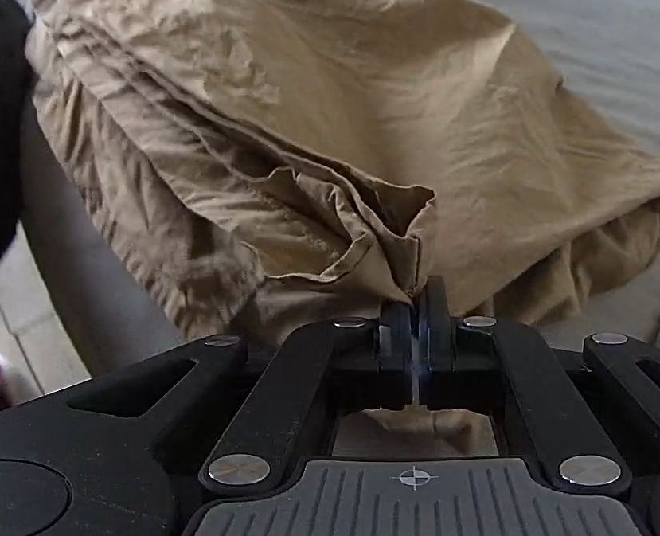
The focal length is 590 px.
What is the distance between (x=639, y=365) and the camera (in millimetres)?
80

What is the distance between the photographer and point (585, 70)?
36.4 centimetres

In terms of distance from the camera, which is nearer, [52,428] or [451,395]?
[52,428]

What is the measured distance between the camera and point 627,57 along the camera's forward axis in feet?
1.254

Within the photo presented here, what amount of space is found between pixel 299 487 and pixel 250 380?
0.099 ft

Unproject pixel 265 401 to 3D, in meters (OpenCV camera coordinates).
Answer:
(-0.009, 0.018, 0.077)

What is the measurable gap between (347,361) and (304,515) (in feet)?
0.136

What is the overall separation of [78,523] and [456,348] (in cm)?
6.8

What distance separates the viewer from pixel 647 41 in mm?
400

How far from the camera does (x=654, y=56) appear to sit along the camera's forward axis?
39.0 centimetres

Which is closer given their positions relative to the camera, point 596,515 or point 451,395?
point 596,515

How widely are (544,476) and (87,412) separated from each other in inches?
2.21

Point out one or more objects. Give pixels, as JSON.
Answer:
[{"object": "crumpled tan woven-cloth garment", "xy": [281, 43]}]

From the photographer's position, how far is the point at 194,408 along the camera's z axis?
0.076 meters

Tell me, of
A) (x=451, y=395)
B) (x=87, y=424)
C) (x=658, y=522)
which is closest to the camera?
(x=658, y=522)

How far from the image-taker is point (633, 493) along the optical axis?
5.5cm

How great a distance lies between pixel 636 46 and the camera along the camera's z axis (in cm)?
39.4

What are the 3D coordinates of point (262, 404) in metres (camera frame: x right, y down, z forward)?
(-0.009, 0.018, 0.076)
